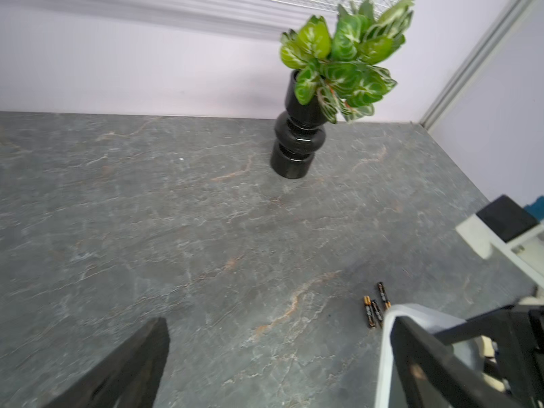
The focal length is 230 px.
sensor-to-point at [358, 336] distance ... 34 cm.
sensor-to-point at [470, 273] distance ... 44 cm.
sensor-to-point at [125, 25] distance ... 42 cm.
